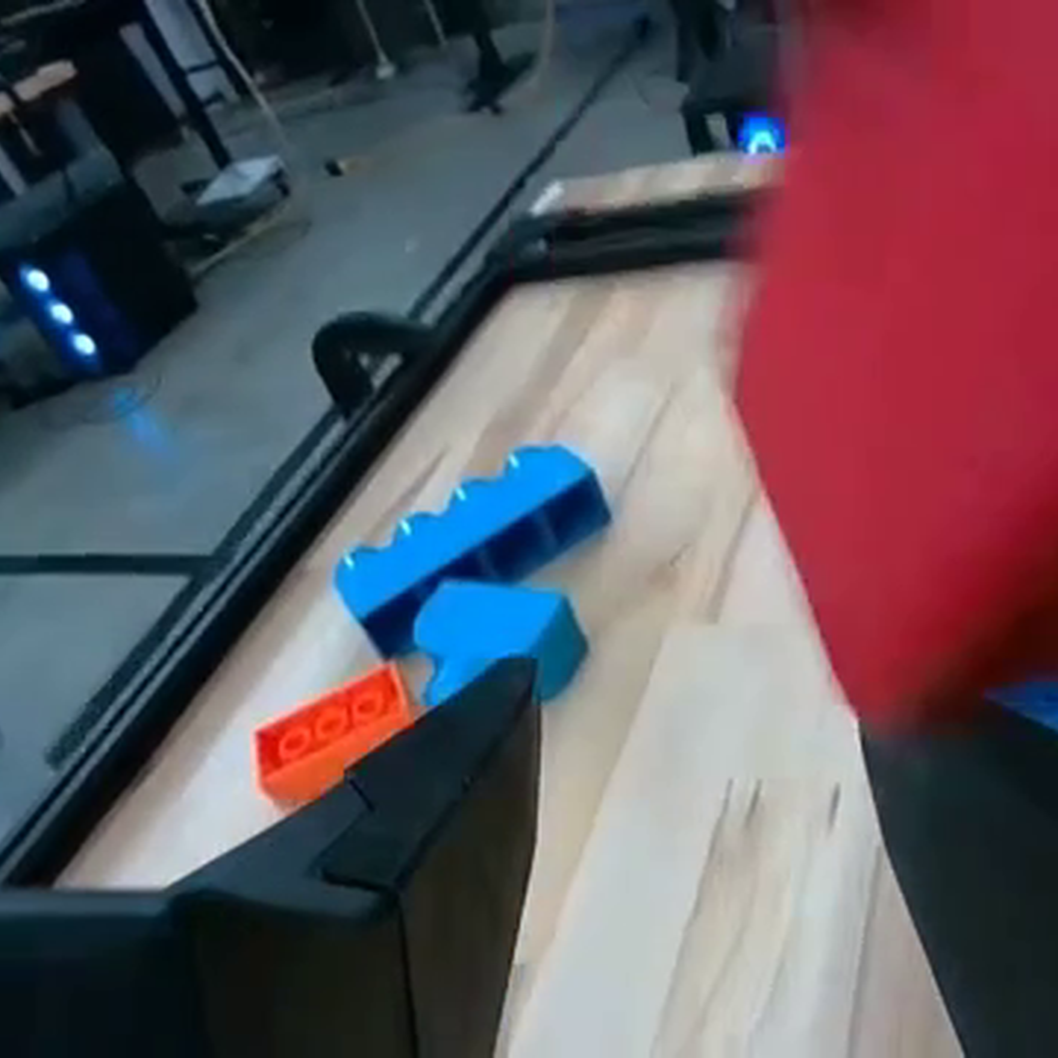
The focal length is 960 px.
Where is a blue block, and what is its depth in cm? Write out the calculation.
Location: (521, 515)
Edge pixels: (353, 616), (588, 471)
Size in the image = √((588 - 353)² + (616 - 471)²) = 276 px
True size ≈ 12.5 cm
Depth = focal length · true size / size in the image = 960 · 12.5 / 276 = 43.5 cm
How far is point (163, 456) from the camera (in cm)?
268.1
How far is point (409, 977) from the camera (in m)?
0.06
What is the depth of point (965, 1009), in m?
0.08
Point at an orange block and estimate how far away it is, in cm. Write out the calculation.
Location: (339, 730)
Edge pixels: (259, 778), (407, 699)
Size in the image = √((407 - 259)² + (778 - 699)²) = 168 px
True size ≈ 6.5 cm
Depth = focal length · true size / size in the image = 960 · 6.5 / 168 = 37.1 cm
